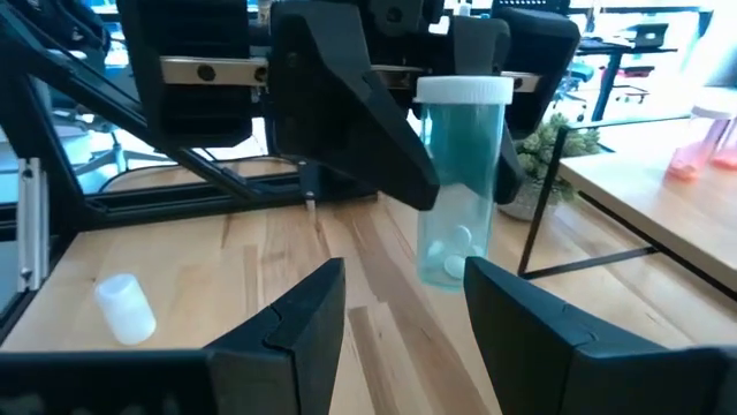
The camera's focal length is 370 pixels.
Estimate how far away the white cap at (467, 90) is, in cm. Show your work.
Real span ≈ 2.6 cm
Endpoints: (417, 90), (513, 90)
Span in pixels = 513 - 417 = 96 px
Distance from the camera = focal length · real span / span in pixels = 370 · 2.6 / 96 = 10.0 cm
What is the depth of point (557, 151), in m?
0.34
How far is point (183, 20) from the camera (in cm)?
12.2
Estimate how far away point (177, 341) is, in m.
0.34
